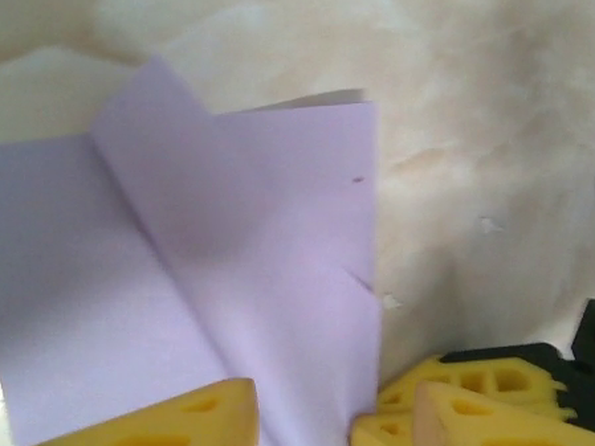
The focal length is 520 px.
From the viewpoint, the surface at column 342, row 113 is farther than the surface at column 154, row 238 by approximately 2.2 centimetres.
Between the surface at column 289, row 444 and the surface at column 493, row 213, the one closer to the camera is the surface at column 289, row 444.
Between the surface at column 403, row 372 and the surface at column 534, row 254, the one that lies farther from the camera is the surface at column 534, row 254.
The camera is separated from the surface at column 406, row 402 by 16.6 centimetres.
Between the surface at column 406, row 402 and the surface at column 534, row 254, the distance is 9.3 centimetres.
Measured point to point, the surface at column 493, row 213 and the surface at column 289, row 444 are 10.8 centimetres apart.
